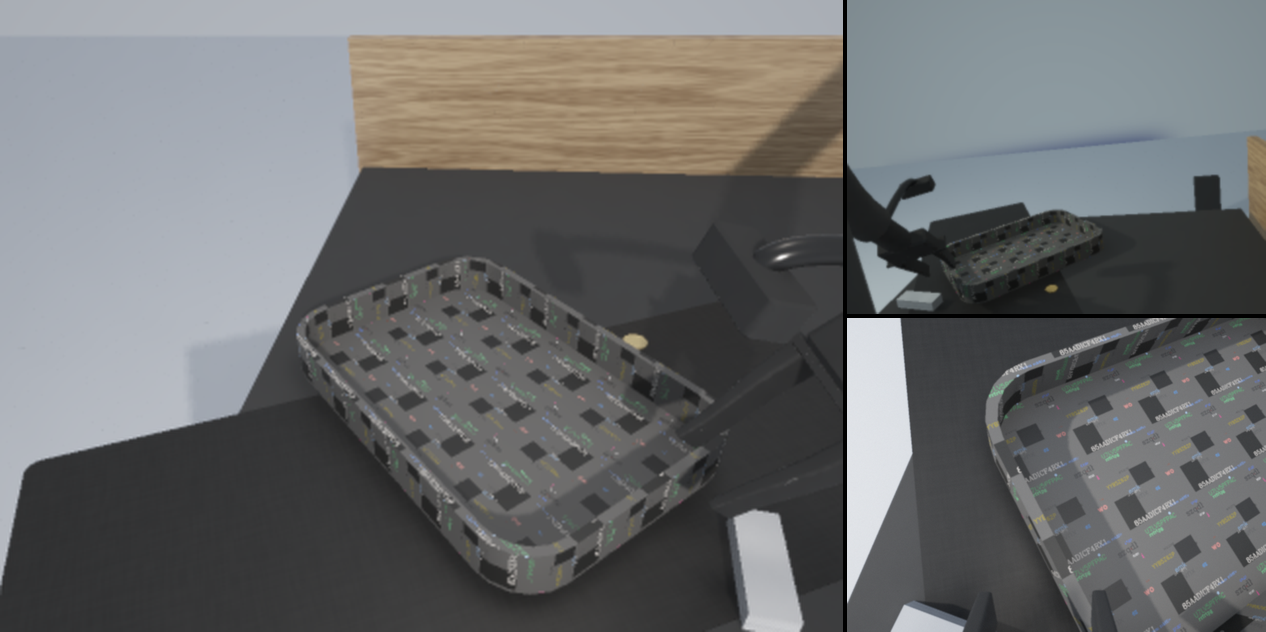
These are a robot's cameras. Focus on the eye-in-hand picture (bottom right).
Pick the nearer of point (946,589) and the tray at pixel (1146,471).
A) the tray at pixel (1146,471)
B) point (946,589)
B) point (946,589)
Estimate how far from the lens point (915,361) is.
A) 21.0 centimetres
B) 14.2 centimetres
A) 21.0 centimetres
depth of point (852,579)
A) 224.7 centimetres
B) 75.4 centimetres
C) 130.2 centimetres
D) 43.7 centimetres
B) 75.4 centimetres
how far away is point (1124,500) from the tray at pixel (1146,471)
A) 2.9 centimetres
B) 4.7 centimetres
A) 2.9 centimetres
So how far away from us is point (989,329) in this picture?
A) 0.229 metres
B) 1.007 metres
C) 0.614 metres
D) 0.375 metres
A) 0.229 metres
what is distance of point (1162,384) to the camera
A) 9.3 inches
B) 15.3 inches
A) 9.3 inches
